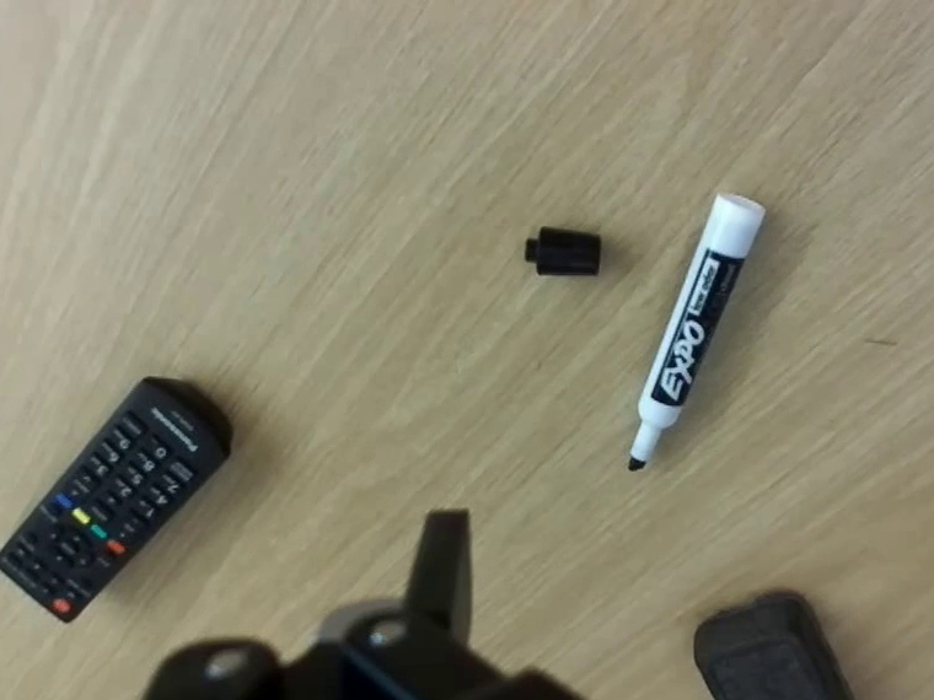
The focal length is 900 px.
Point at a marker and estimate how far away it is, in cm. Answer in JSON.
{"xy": [733, 225], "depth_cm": 32.4}
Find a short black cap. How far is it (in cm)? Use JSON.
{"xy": [563, 253], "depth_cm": 34.3}
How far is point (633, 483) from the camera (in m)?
0.399
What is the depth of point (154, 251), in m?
0.397
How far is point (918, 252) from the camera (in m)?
0.329
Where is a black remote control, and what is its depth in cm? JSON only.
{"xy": [154, 456], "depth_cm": 41.5}
